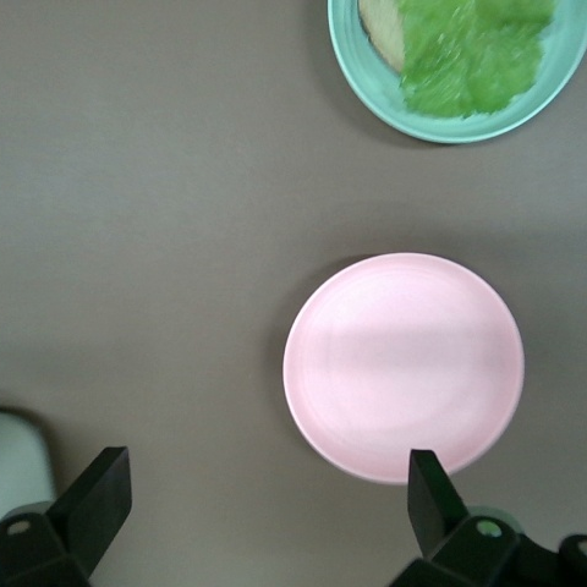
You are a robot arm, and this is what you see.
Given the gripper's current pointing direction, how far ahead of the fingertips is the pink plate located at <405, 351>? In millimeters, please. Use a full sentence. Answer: Projected onto the approach axis, the distance from the fingertips to the pink plate located at <405, 351> comes to 258 millimeters.
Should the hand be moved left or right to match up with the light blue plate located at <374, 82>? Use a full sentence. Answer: For alignment with the light blue plate located at <374, 82>, the direction of travel is right.
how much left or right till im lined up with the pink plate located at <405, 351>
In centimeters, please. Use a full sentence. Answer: Relative to the jaws, the side-to-side position of the pink plate located at <405, 351> is 10.5 centimeters to the right.
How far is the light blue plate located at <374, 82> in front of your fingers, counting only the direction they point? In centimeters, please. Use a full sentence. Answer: Along the tool axis, the light blue plate located at <374, 82> sits beyond the tool tip by 22.8 centimeters.
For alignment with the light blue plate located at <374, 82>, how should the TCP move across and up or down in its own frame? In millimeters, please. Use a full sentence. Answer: To line the gripper up with the light blue plate located at <374, 82> in its own frame, it should move 70 millimeters to the right and 214 millimeters up.
